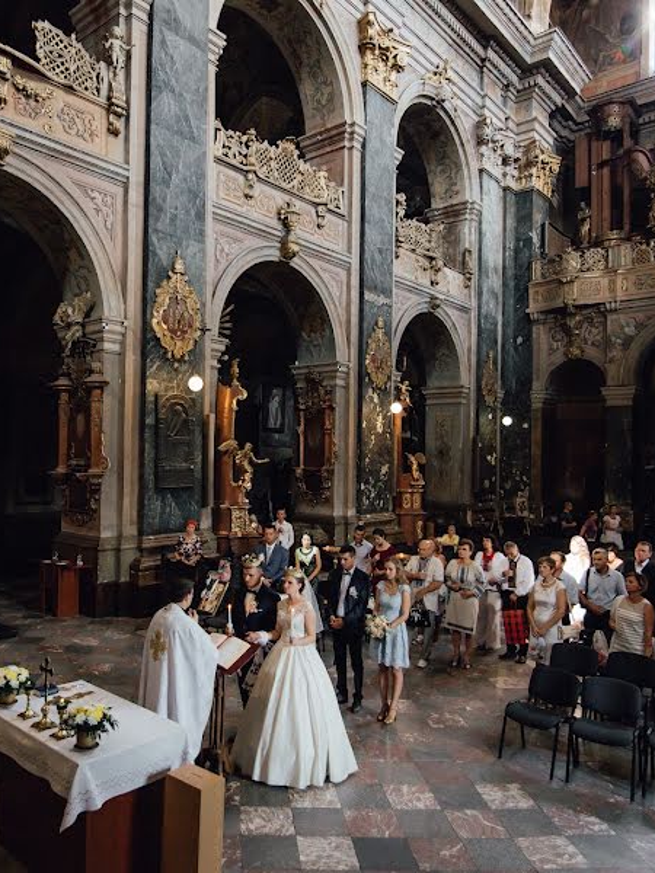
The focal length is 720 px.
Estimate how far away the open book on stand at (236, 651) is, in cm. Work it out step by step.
Edge pixels: (215, 649), (257, 649)
Real size ≈ 31.0 cm
Apparent size = 257 − 215 = 42 px
Distance = focal length × real size / apparent size = 720 × 31.0 / 42 = 531.4 cm
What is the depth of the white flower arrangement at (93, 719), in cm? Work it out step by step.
Edge pixels: (64, 720), (117, 721)
Real size ≈ 27.8 cm
Apparent size = √((117 − 64)² + (721 − 720)²) = 53 px
Distance = focal length × real size / apparent size = 720 × 27.8 / 53 = 377.7 cm
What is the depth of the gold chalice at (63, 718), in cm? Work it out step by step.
Edge pixels: (65, 696), (60, 740)
Real size ≈ 24.7 cm
Apparent size = √((65 − 60)² + (740 − 696)²) = 44 px
Distance = focal length × real size / apparent size = 720 × 24.7 / 44 = 404.2 cm
